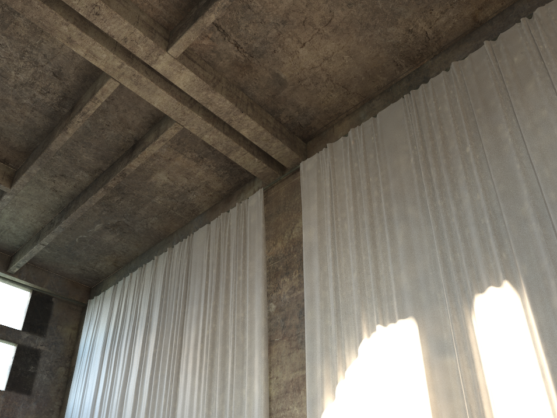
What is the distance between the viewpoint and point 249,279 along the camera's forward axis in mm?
10323

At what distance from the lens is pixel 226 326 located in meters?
10.2

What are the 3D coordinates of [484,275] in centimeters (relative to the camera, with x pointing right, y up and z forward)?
(273, -88, 675)

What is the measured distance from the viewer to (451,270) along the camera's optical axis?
7.22 meters

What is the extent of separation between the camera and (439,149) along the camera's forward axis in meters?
8.39

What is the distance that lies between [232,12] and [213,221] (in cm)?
493

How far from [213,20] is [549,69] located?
5.07 meters

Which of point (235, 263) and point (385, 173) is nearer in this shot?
point (385, 173)

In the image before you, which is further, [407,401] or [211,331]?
[211,331]

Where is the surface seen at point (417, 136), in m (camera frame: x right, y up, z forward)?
(2.32, 1.20, 8.85)

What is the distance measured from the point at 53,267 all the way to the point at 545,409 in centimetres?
1393

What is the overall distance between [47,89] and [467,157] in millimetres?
7852

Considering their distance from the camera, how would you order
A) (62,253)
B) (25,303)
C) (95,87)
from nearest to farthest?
(95,87)
(62,253)
(25,303)

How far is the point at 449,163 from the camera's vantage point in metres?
8.15

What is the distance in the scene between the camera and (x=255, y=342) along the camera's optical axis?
9339 millimetres

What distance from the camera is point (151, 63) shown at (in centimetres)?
922

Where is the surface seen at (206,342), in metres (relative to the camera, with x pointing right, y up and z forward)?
(-1.51, -2.76, 10.40)

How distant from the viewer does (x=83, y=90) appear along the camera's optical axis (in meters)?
10.3

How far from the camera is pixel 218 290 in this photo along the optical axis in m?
11.0

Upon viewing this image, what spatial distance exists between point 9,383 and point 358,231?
35.4 ft

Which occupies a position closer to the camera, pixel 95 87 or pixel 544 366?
pixel 544 366

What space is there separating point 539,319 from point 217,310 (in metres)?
6.51

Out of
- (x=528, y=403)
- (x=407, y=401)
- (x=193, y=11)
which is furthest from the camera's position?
(x=193, y=11)
